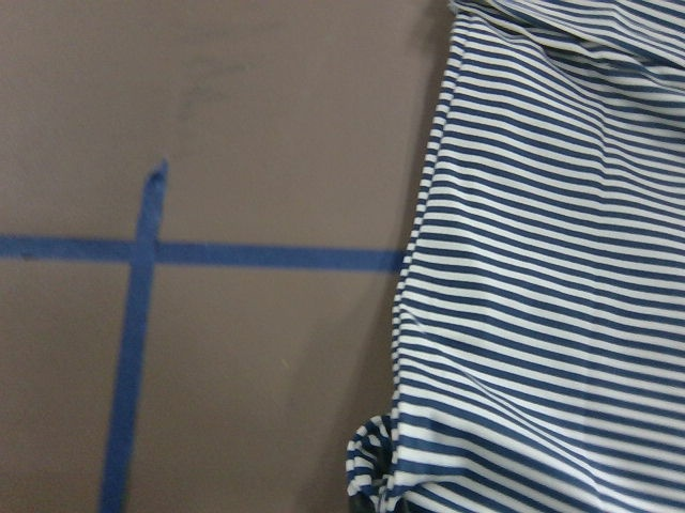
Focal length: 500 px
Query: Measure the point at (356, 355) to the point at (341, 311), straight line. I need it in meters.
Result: 0.019 m
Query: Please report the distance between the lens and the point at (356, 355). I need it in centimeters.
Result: 20.5 cm
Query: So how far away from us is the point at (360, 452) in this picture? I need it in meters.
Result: 0.192 m
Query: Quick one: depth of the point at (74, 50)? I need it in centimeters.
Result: 24.8 cm
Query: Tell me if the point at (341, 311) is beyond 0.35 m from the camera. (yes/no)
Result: No
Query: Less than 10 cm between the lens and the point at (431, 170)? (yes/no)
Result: No
